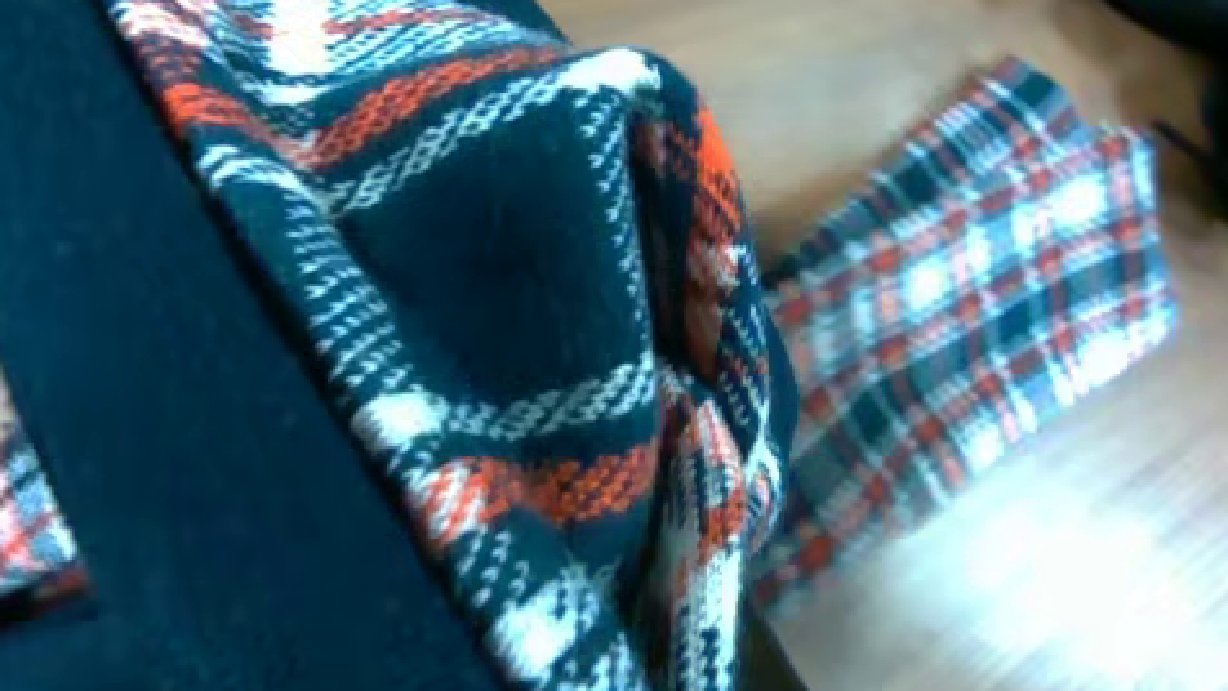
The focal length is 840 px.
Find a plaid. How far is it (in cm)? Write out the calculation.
Position in the image: (976, 297)
Edges: (834, 215), (1008, 448)
Apparent size = √((1008 - 834)² + (448 - 215)²) = 291 px
Physical size ≈ 12.1 cm
Distance from the camera = focal length × physical size / apparent size = 840 × 12.1 / 291 = 34.9 cm
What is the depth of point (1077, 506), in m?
0.38
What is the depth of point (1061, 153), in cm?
36.2
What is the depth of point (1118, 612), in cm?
38.0
